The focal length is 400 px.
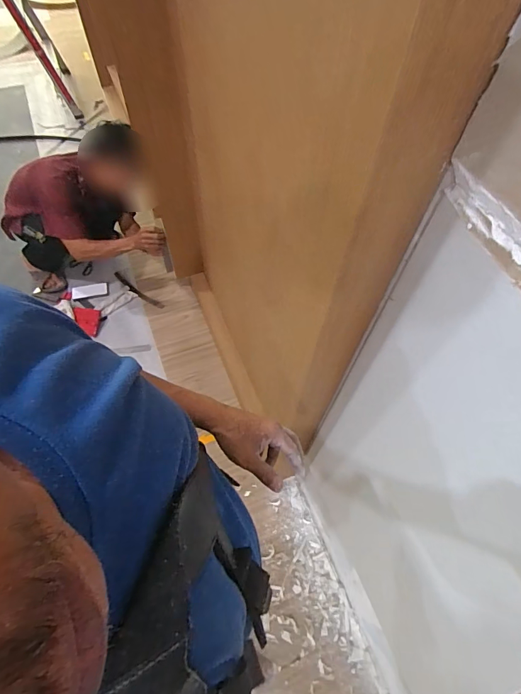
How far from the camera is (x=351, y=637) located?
3.942 ft

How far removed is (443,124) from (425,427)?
0.363m

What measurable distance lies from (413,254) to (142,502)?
1.197 ft

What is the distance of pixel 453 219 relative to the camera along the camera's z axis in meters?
0.365

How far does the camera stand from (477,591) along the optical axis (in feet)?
1.751

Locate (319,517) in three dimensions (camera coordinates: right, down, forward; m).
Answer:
(0.203, 0.583, 1.350)

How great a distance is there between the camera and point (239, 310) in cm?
153.3

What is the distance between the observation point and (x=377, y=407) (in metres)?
0.639

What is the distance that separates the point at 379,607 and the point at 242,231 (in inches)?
48.05

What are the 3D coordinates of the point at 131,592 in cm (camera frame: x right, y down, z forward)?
(-7.1, 13.5, 21.7)

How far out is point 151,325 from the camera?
1.701 metres

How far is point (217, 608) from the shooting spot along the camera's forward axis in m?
0.291

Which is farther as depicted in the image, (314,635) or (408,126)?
(314,635)

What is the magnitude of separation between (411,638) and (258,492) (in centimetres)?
61.8

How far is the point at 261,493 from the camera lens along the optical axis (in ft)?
4.566

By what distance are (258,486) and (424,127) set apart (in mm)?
1280

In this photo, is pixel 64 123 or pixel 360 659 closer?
pixel 360 659

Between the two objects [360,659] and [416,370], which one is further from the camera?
[360,659]

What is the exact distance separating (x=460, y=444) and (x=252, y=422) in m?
0.257

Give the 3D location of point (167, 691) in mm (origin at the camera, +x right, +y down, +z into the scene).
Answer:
(-49, 181, 208)

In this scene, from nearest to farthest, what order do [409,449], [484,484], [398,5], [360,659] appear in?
[398,5], [484,484], [409,449], [360,659]

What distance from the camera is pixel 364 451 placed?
2.449 feet

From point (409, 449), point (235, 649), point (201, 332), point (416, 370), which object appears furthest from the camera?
point (201, 332)
